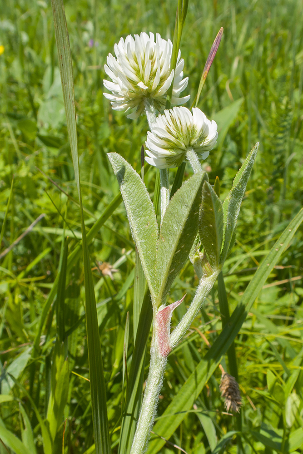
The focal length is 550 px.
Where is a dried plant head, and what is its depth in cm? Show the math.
Pixel: (230, 392)
Edge pixels: (225, 372), (237, 412)
Span in pixels = √((237 - 225)² + (412 - 372)²) = 42 px
Physical span ≈ 1.3 cm
Distance = focal length · physical span / span in pixels = 550 · 1.3 / 42 = 17.0 cm
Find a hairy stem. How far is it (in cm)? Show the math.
Pixel: (193, 308)
Edge pixels: (171, 347), (216, 269)
Span in pixels = √((216 - 171)² + (347 - 269)²) = 90 px
Physical span ≈ 2.6 cm
Distance = focal length · physical span / span in pixels = 550 · 2.6 / 90 = 15.9 cm
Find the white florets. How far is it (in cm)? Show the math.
Pixel: (143, 74)
Edge pixels: (111, 102), (179, 50)
Span in pixels = √((179 - 111)² + (102 - 50)²) = 86 px
Physical span ≈ 2.7 cm
Distance = focal length · physical span / span in pixels = 550 · 2.7 / 86 = 17.3 cm
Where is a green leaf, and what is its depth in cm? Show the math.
Pixel: (138, 214)
Edge pixels: (118, 154), (155, 296)
Span in pixels = √((155 - 118)² + (296 - 154)²) = 147 px
Physical span ≈ 4.4 cm
Distance = focal length · physical span / span in pixels = 550 · 4.4 / 147 = 16.5 cm
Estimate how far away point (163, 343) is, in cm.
15.8
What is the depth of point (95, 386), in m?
0.167
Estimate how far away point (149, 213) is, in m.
0.167
